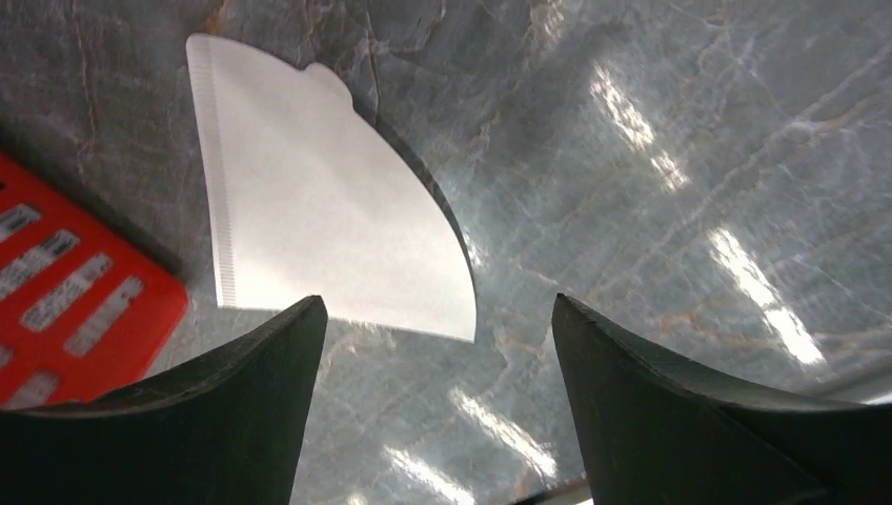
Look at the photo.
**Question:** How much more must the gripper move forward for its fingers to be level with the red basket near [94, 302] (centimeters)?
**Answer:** 0.9 cm

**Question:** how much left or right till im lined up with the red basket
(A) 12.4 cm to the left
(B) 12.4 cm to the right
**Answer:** A

